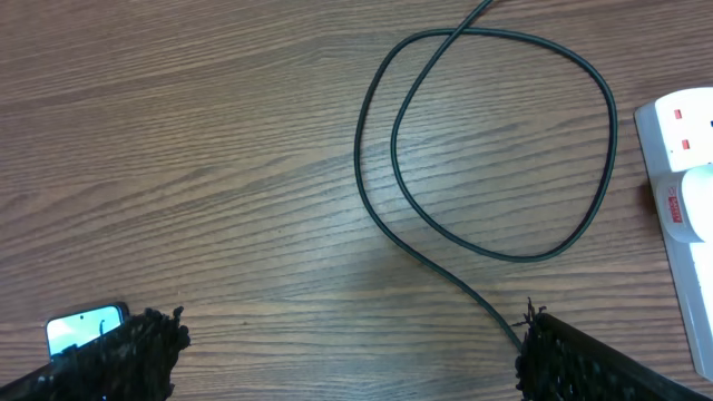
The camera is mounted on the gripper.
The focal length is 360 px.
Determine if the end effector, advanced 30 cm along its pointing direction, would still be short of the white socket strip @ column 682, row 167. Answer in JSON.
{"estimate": false}
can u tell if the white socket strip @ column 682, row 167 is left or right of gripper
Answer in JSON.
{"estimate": "right"}
